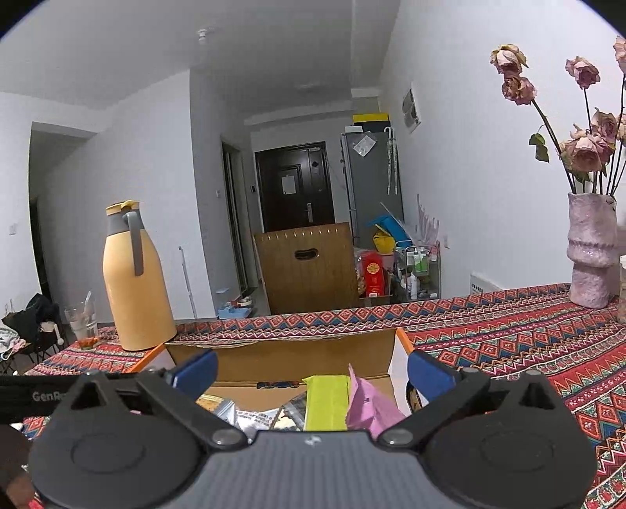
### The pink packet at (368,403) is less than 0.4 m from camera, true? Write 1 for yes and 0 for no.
1

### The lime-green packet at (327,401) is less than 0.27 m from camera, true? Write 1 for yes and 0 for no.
1

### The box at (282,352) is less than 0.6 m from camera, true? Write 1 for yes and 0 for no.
1

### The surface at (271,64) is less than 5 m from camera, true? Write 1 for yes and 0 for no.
1

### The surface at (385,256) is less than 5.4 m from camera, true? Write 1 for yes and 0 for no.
1

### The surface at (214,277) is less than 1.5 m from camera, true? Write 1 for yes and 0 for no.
0

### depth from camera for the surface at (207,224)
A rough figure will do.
2.8 m.

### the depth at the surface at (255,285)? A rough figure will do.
4.2 m.

